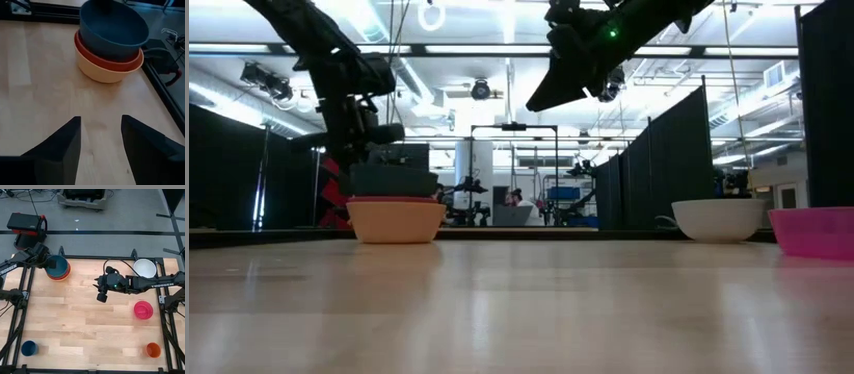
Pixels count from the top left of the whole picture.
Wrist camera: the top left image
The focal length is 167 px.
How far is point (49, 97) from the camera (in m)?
0.340
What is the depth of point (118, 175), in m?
0.276
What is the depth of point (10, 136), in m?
0.275
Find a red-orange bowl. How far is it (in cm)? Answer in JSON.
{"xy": [88, 55], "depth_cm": 35.7}
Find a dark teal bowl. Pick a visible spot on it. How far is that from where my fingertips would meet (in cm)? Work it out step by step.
Where the fingertips would meet: at (100, 121), depth ≈ 10.9 cm
Dark teal bowl: at (114, 28), depth ≈ 40.2 cm
Forward = object depth − fingertip depth = 40.2 − 10.9 = 29.3 cm
Right of the fingertips ≈ 6.3 cm
Down from the fingertips ≈ -17.6 cm
Straight-line distance = √(forward² + right² + down²) = √(29.3² + 6.3² + (-17.6)²) = 34.8 cm
